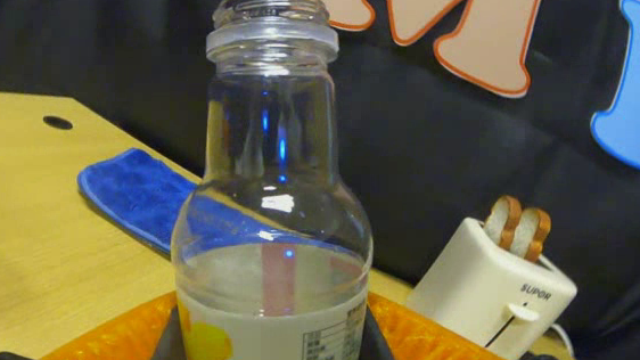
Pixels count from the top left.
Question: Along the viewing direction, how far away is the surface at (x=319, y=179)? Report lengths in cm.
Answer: It's roughly 11.2 centimeters from the lens.

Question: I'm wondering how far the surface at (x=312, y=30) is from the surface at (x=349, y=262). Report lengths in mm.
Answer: They're about 82 millimeters apart.

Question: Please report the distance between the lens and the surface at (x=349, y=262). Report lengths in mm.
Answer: Roughly 106 millimeters.

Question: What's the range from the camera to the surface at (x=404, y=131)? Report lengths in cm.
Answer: I'd estimate 50.0 centimeters.

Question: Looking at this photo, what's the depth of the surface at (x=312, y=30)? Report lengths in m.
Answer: The surface at (x=312, y=30) sits about 0.105 meters away.

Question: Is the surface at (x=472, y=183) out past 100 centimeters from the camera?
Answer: No.

